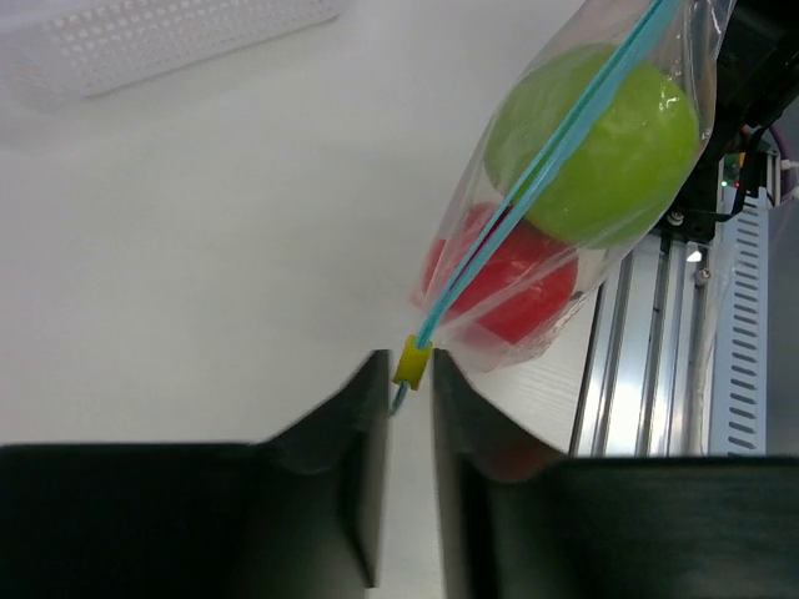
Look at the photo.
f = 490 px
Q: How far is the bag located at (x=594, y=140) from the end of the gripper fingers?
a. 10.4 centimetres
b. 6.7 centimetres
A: a.
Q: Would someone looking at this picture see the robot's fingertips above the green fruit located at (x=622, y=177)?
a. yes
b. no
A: b.
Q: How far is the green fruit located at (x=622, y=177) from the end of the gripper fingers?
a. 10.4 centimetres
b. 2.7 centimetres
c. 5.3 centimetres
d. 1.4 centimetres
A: a.
